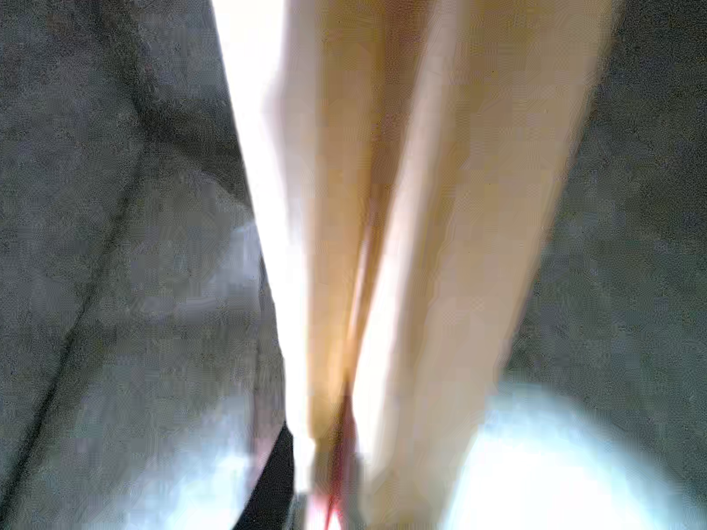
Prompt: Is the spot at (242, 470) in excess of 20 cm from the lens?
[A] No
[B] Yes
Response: A

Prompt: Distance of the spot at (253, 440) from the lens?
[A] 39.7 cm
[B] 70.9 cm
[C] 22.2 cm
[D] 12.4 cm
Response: D

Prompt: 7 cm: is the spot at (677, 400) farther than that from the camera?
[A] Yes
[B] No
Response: A

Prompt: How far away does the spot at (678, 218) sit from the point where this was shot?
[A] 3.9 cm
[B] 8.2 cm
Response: B

